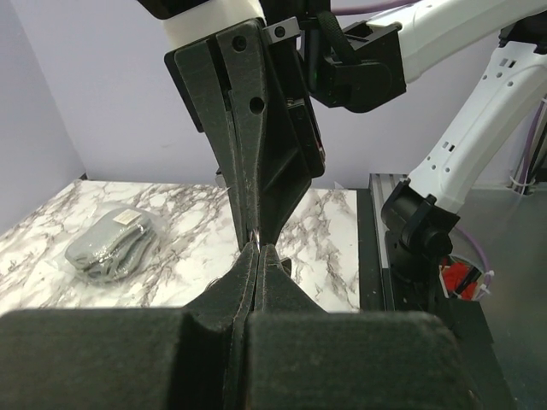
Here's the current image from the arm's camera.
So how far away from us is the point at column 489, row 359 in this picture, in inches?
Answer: About 16 inches
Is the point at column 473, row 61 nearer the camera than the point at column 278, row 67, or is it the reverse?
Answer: The point at column 278, row 67
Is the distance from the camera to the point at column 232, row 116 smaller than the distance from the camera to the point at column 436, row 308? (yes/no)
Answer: Yes
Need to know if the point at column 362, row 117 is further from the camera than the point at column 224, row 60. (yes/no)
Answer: Yes
